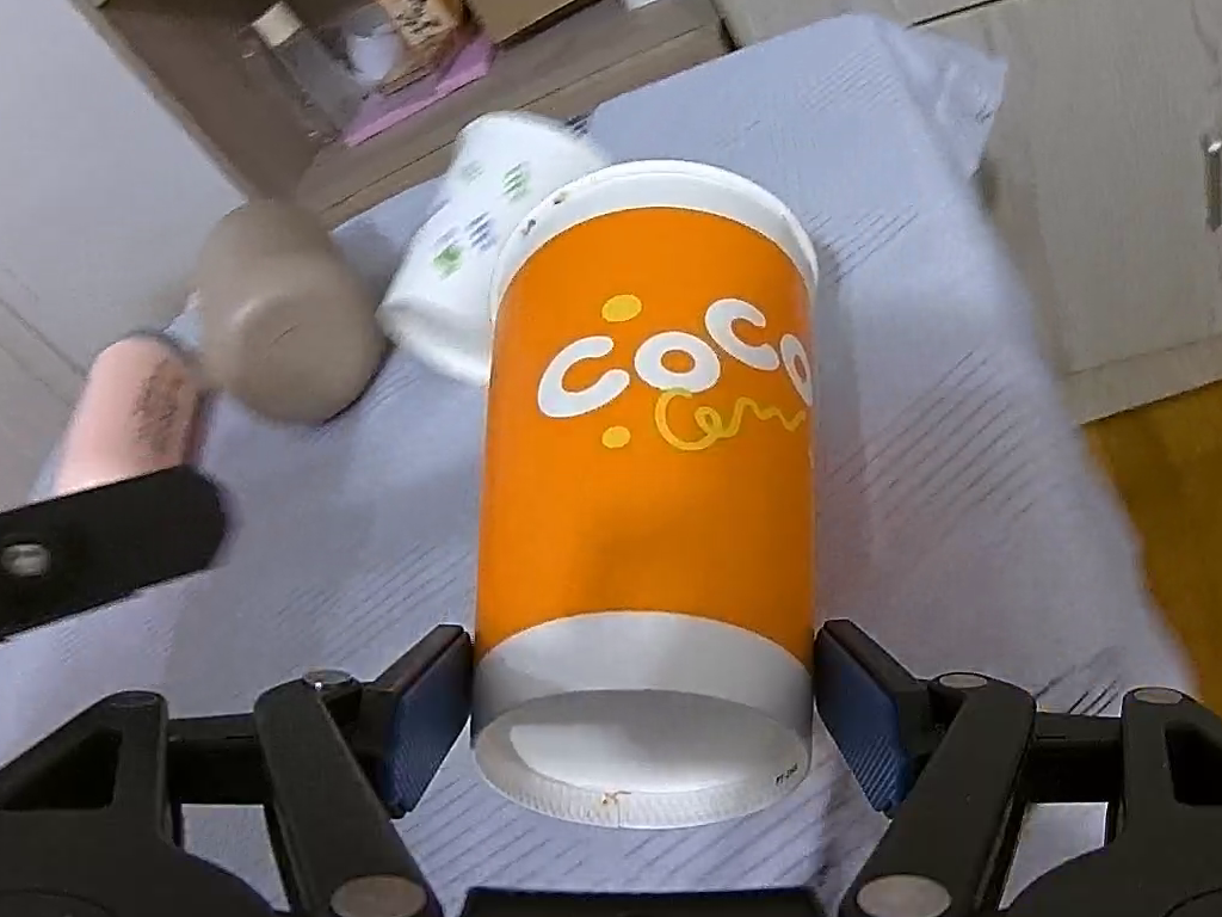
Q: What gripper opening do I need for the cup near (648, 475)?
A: About 0.054 metres across.
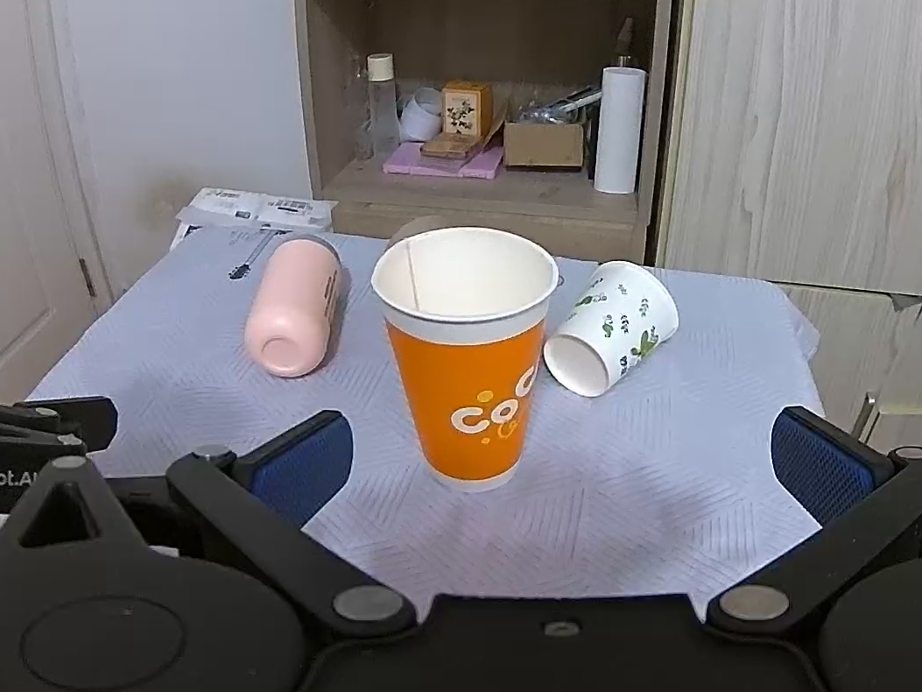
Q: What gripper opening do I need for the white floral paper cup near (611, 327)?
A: About 0.061 metres across.
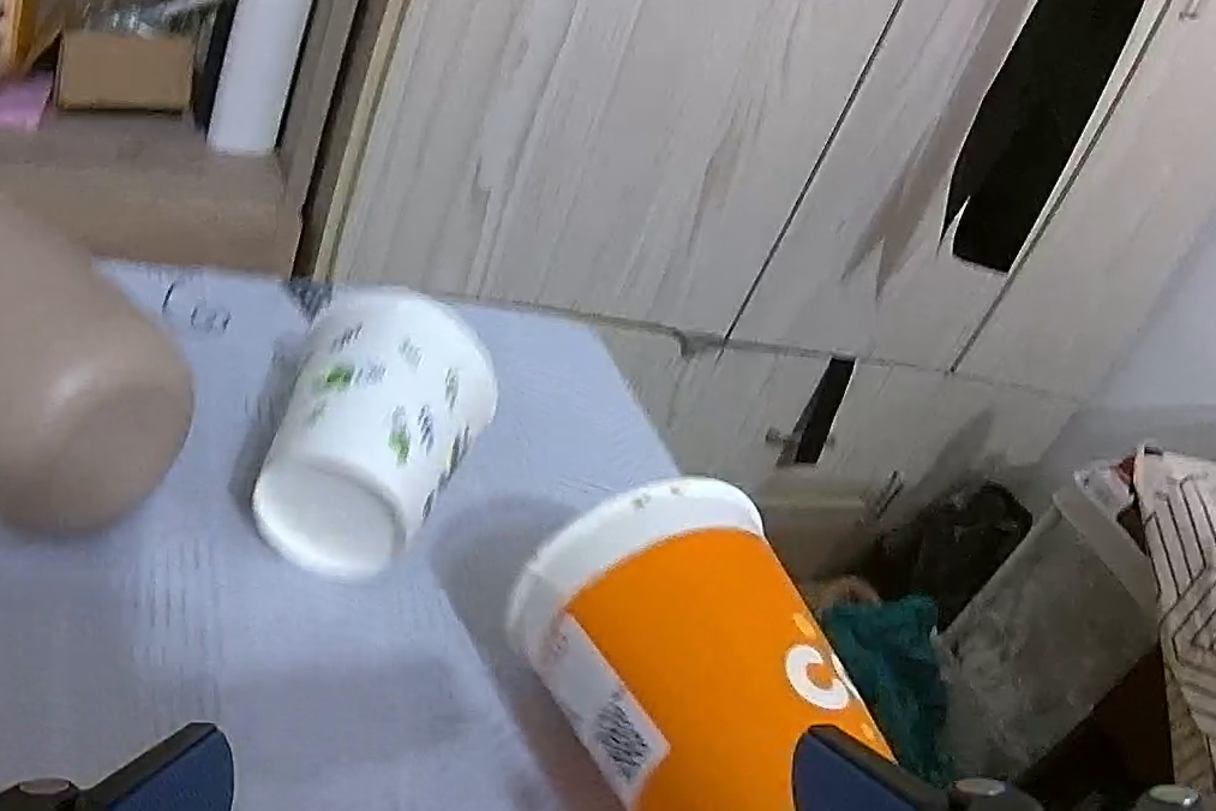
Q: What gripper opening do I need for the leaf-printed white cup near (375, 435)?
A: About 0.061 metres across.
